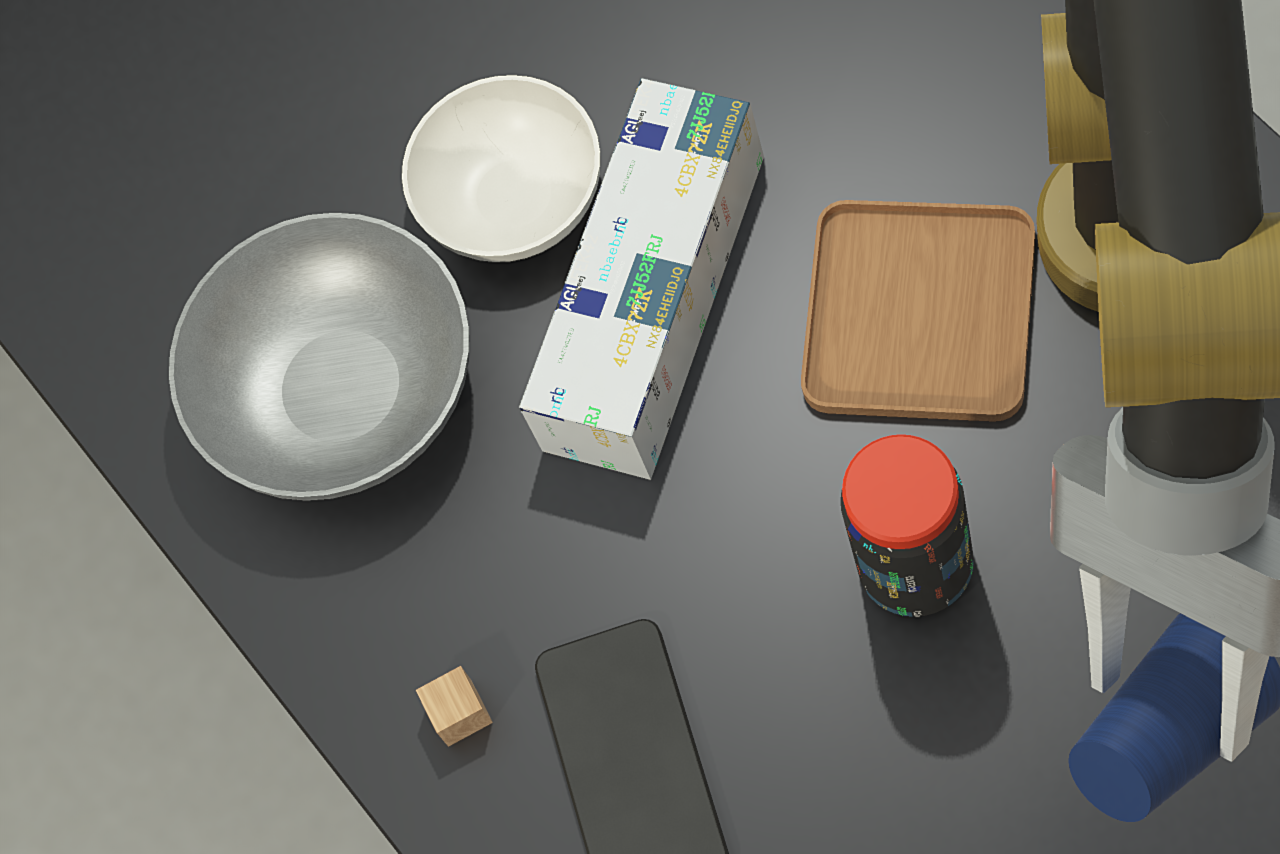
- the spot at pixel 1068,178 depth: 5.3 feet
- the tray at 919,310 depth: 5.4 feet
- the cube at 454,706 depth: 5.1 feet
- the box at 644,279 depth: 5.2 feet
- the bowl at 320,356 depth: 5.5 feet
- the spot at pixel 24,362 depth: 5.7 feet
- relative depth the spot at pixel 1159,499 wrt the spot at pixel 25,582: -4.3 feet
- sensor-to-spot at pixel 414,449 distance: 5.2 feet
